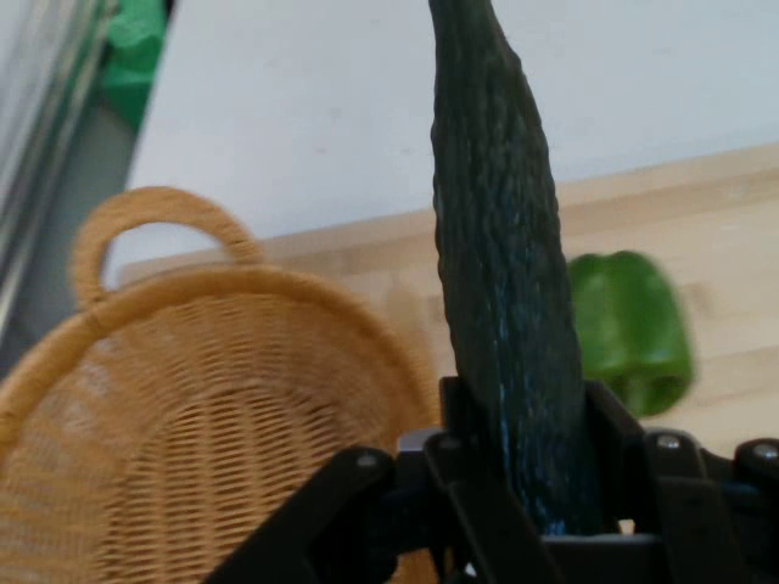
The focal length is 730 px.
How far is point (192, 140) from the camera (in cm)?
61.0
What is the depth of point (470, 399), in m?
0.163
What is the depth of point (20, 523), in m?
0.392
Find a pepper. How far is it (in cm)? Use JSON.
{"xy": [631, 331], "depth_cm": 36.7}
